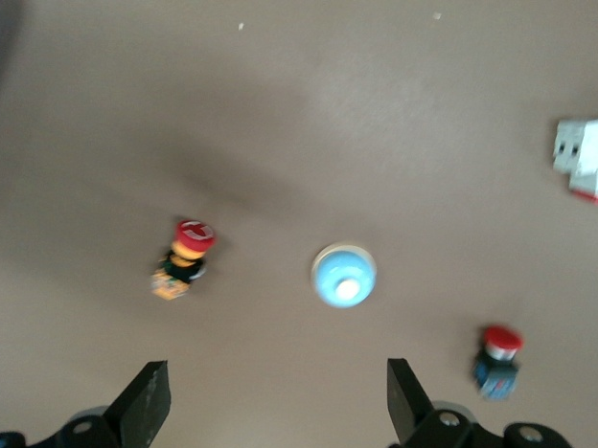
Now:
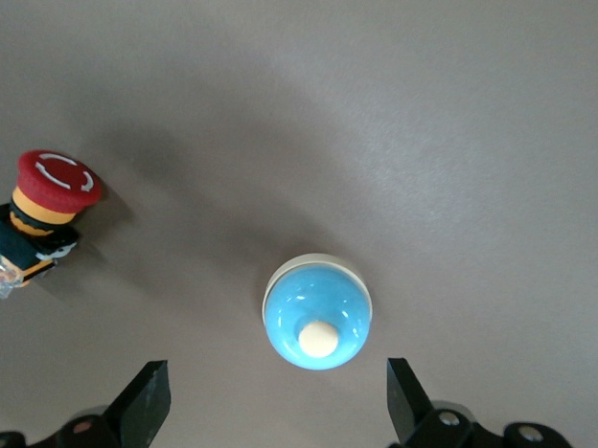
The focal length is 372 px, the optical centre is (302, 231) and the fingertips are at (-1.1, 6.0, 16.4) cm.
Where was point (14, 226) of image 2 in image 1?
[175, 263]
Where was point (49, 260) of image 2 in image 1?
[195, 278]
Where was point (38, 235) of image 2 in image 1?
[188, 266]
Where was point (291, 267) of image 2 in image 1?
[325, 254]
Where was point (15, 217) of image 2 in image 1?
[175, 259]
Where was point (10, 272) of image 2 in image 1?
[182, 286]
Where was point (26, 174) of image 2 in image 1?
[181, 236]
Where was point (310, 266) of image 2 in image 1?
[335, 252]
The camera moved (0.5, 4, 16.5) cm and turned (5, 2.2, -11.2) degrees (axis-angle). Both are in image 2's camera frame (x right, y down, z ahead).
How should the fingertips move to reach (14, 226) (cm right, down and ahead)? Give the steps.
Match in image 1: (175, 263)
Lens distortion: small
With the camera's turn undone = (175, 263) rotated by (-5, -2.2, 11.2) degrees = (151, 269)
Disparity in x = 151 - 14 = 137 px
Pixels from centre = 151 - 302 = -151 px
Depth = (focal length × move right - pixels from centre × move ahead) / disparity = (372 × 0.5 - (-151) × 16.5) / 137 = (186 - (-2491.5)) / 137 = 2677.5 / 137 = 19.5 cm
Right of the camera = (x - centre x) × depth / focal length = (14 - 302) × 19.5 / 372 = -15.1 cm
Down from the camera = (y - centre y) × depth / focal length = (226 - 231) × 19.5 / 372 = -0.3 cm
Offset = (right, down, depth) - fingertips = (-15.1, -0.3, 19.5) - (-1.1, 6.0, 16.4) = (-14.0, -6.3, 3.1) cm
Is that point where the fingertips would close? no
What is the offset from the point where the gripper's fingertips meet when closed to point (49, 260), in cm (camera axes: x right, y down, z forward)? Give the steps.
Match in image 1: (195, 278)
Lens distortion: small
With the camera's turn undone = (195, 278) rotated by (-5, -2.2, 11.2) degrees = (167, 288)
Disparity in x = 167 - 49 = 118 px
Pixels from centre = 167 - 302 = -135 px
Depth = (focal length × move right - pixels from centre × move ahead) / disparity = (372 × 0.5 - (-135) × 16.5) / 118 = (186 - (-2227.5)) / 118 = 2413.5 / 118 = 20.5 cm
Right of the camera ≈ -14.1 cm
Down from the camera ≈ 1.7 cm
Offset = (right, down, depth) - fingertips = (-14.1, 1.7, 20.5) - (-1.1, 6.0, 16.4) = (-13.0, -4.3, 4.1) cm
Is that point where the fingertips would close? no
